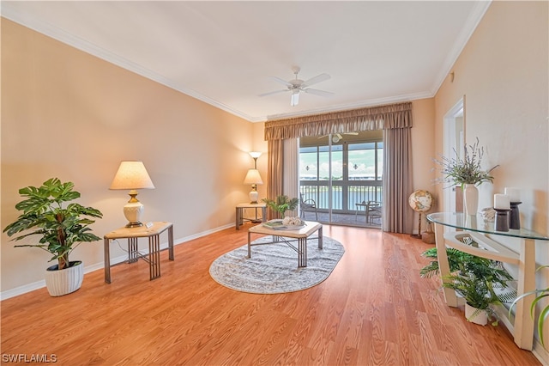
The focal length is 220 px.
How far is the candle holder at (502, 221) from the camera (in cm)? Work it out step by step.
Edges: (501, 209), (501, 231)
True span ≈ 14.5 cm
Span in the image = 231 - 209 = 22 px
Depth = focal length * true span / span in the image = 220 * 14.5 / 22 = 145.0 cm
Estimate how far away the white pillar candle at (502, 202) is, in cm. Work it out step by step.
Edges: (493, 201), (510, 201)
True span ≈ 10.5 cm
Span in the image = 510 - 493 = 17 px
Depth = focal length * true span / span in the image = 220 * 10.5 / 17 = 135.9 cm
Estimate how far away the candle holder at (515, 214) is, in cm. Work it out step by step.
Edges: (515, 202), (514, 229)
True span ≈ 18.3 cm
Span in the image = sqrt((515 - 514)^2 + (229 - 202)^2) = 27 px
Depth = focal length * true span / span in the image = 220 * 18.3 / 27 = 149.1 cm
